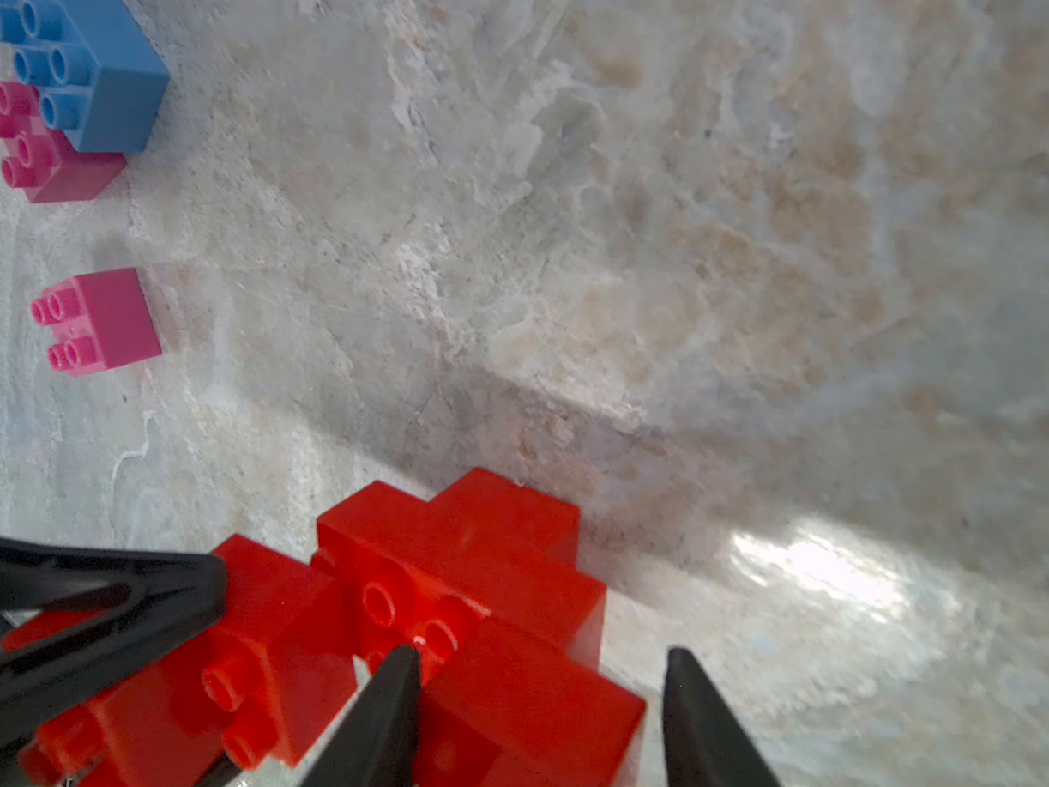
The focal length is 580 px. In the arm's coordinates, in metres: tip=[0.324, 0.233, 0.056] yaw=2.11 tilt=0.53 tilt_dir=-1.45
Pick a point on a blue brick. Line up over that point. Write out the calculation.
Blue brick: at (58, 14)
Going straight down, the gripper lands at: (557, 679)
Offset right in the image ≈ -0.170 m
Offset up in the image ≈ 0.117 m
Image right, in the arm's axes = (cos(yaw), sin(yaw)) = (cos(2.11), sin(2.11)) = (-0.513, 0.858)
Image up, in the arm's axes = (-sin(yaw), cos(yaw)) = (-0.858, -0.513)
Move = offset right × image right + offset up × image up = -0.170 × (-0.513, 0.858) + 0.117 × (-0.858, -0.513) = (-0.013, -0.206) m
New position = tip + move = (0.324, 0.233) + (-0.013, -0.206) = (0.311, 0.027) m
Length of the move = √((-0.013)² + (-0.206)²) = 0.206 m
Lined up to begin with (within 0.02 m)? 0.206 ≥ 0.02, so no
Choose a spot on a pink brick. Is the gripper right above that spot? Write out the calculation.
Pink brick: at (93, 311)
Going straight down, the gripper lands at: (557, 679)
Offset right in the image ≈ -0.195 m
Offset up in the image ≈ 0.035 m
Image right, in the arm's axes = (cos(yaw), sin(yaw)) = (cos(2.11), sin(2.11)) = (-0.513, 0.858)
Image up, in the arm's axes = (-sin(yaw), cos(yaw)) = (-0.858, -0.513)
Move = offset right × image right + offset up × image up = -0.195 × (-0.513, 0.858) + 0.035 × (-0.858, -0.513) = (0.070, -0.185) m
New position = tip + move = (0.324, 0.233) + (0.070, -0.185) = (0.394, 0.048) m
Length of the move = √(0.070² + (-0.185)²) = 0.198 m
Lined up (within 0.02 m)? 0.198 ≥ 0.02, so no
